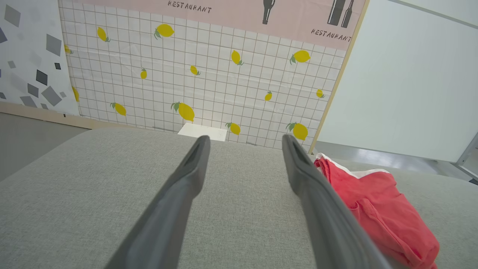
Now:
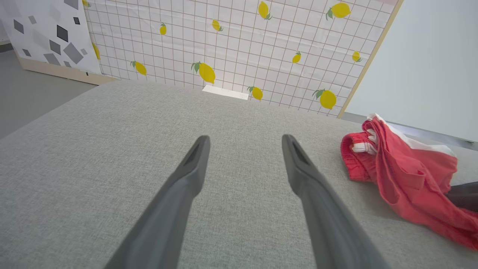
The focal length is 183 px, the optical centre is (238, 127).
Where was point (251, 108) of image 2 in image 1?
[224, 150]
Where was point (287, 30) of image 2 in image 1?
[257, 73]
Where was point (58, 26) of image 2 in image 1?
[38, 70]
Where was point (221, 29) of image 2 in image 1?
[198, 73]
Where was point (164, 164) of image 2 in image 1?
[139, 215]
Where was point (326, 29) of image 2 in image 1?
[291, 72]
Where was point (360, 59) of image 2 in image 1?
[323, 95]
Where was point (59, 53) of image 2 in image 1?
[36, 95]
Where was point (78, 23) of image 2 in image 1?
[59, 68]
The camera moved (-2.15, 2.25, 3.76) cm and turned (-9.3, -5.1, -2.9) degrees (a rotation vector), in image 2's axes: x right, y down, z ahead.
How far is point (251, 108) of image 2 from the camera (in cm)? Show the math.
In image 1: (224, 150)
Lens distortion: small
Without the rotation = (224, 150) rotated by (9.3, 5.1, 2.9) degrees = (240, 120)
Shift in y = 120 − 108 = 12 px
Pixels from centre = 120 − 127 = -7 px
Depth = (focal length × move down − pixels from centre × move ahead) / shift = (183 × 2.25 − (-7) × 3.76) / 12 = (411.75 − (-26.32)) / 12 = 438.07 / 12 = 36.5 cm
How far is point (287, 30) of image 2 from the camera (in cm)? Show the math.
In image 1: (257, 73)
Lens distortion: small
Without the rotation = (257, 73) rotated by (9.3, 5.1, 2.9) degrees = (279, 39)
Shift in y = 39 − 30 = 9 px, too small to triangulate
Depth ≈ 71.6 cm
